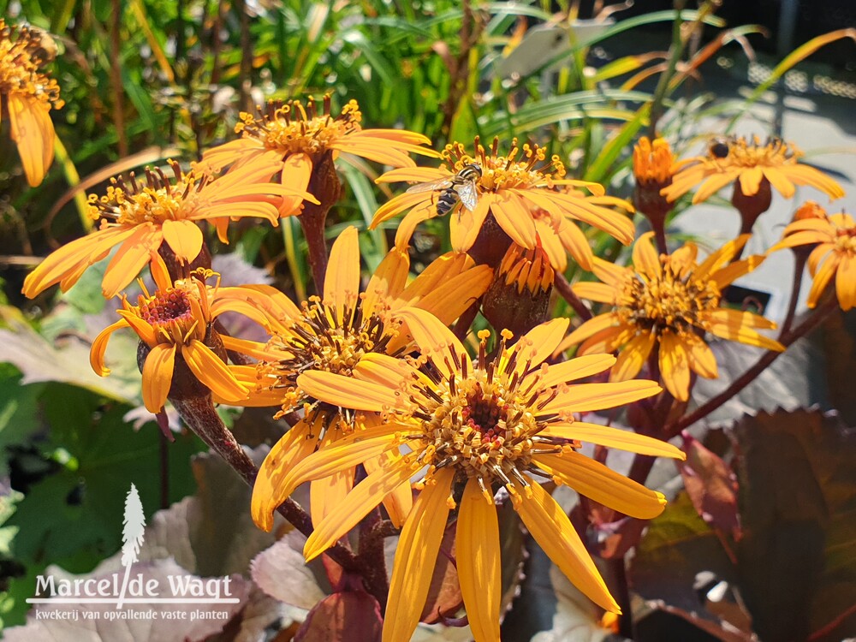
the flower center disc located at (667,301) depth estimate: 27 centimetres
the yellow daisy-like flower located at (339,353) camera range: 23 centimetres
dist the flower center disc located at (667,301) to the flower stem located at (246,467): 12 centimetres
the sunlit petal located at (603,484) depth estimate: 20 centimetres
the green leaf located at (92,478) compared to the flower stem located at (246,467), nearer: the flower stem
